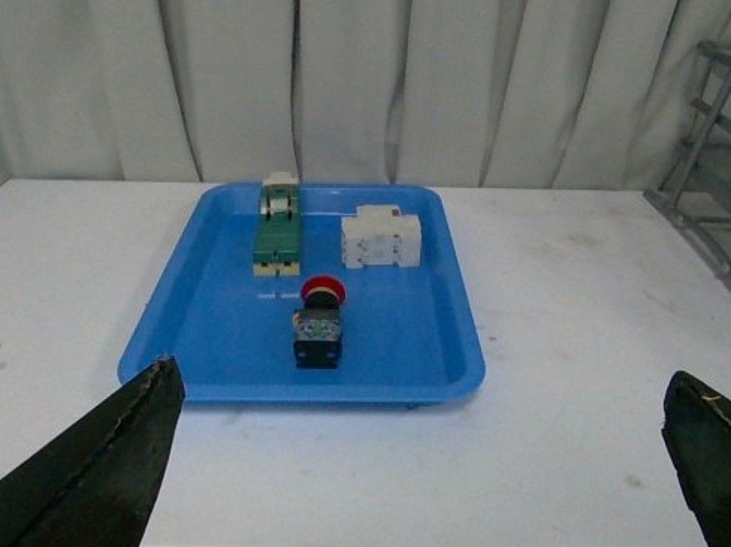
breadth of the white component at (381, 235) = 0.077 m
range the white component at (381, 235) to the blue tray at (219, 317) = 0.171 m
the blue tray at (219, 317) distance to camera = 0.526 m
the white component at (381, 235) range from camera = 0.580 m
